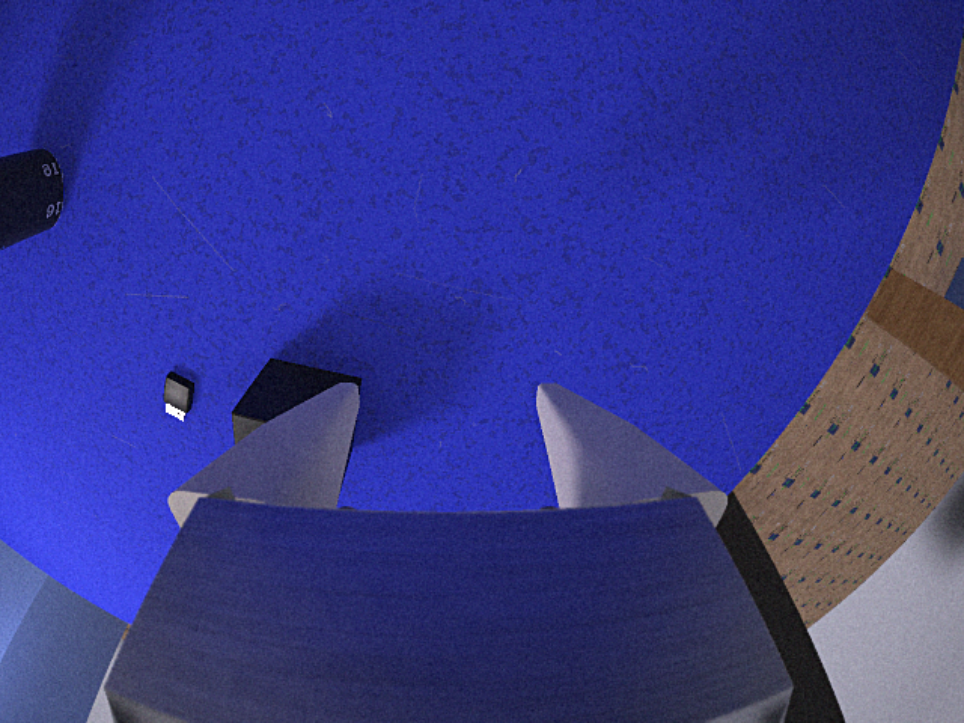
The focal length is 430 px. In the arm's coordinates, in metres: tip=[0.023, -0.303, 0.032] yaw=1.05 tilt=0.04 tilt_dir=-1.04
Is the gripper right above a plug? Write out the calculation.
Plug: pixel (178, 395)
Where the gripper would land: (450, 315)
Error right in the picture ≈ -0.167 m
Error up in the picture ≈ -0.049 m
Picture right, in the arm's axes = (cos(yaw), sin(yaw)) = (cos(1.05), sin(1.05)) = (0.498, 0.867)
Picture up, in the arm's axes = (-sin(yaw), cos(yaw)) = (-0.867, 0.498)
Move = error right · picture right + error up · picture up = -0.167 · (0.498, 0.867) + (-0.049) · (-0.867, 0.498) = (-0.041, -0.169) m
Target = tip + move = (0.023, -0.303) + (-0.041, -0.169) = (-0.018, -0.472) m
Distance to move = √((-0.041)² + (-0.169)²) = 0.174 m
Lined up (within 0.02 m)? 0.174 ≥ 0.02, so no
